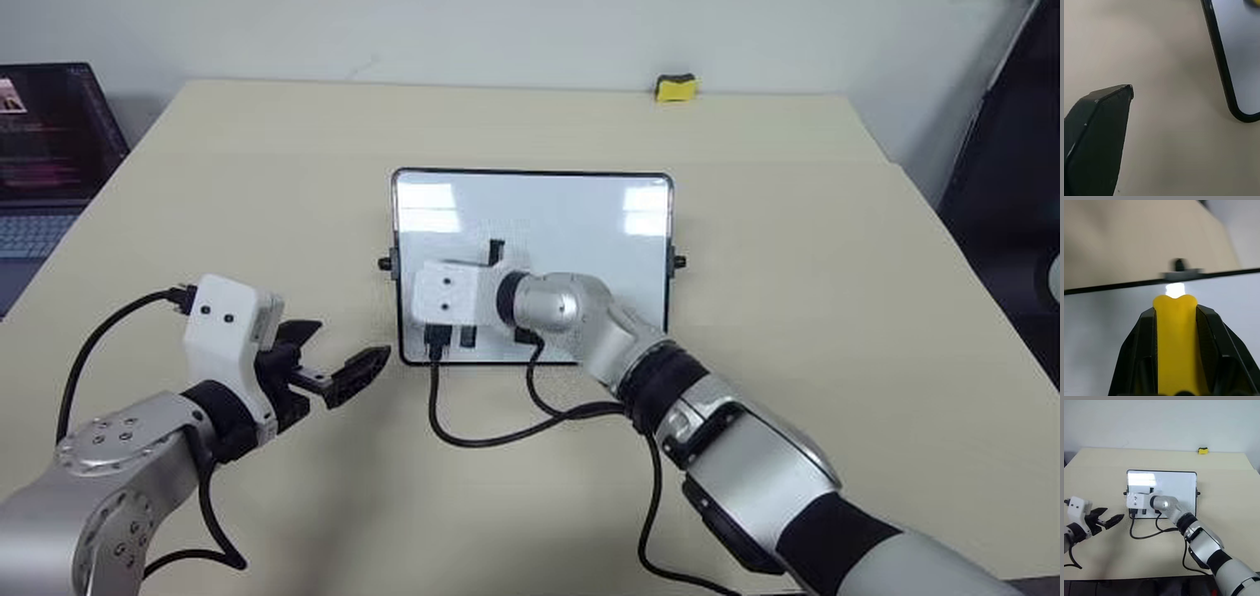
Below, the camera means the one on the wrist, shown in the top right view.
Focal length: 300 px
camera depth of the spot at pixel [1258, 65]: 0.17 m.
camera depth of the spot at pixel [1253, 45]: 0.17 m.
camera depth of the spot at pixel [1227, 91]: 0.17 m.
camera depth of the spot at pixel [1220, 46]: 0.17 m.
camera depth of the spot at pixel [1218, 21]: 0.16 m.
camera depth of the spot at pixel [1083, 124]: 0.07 m.
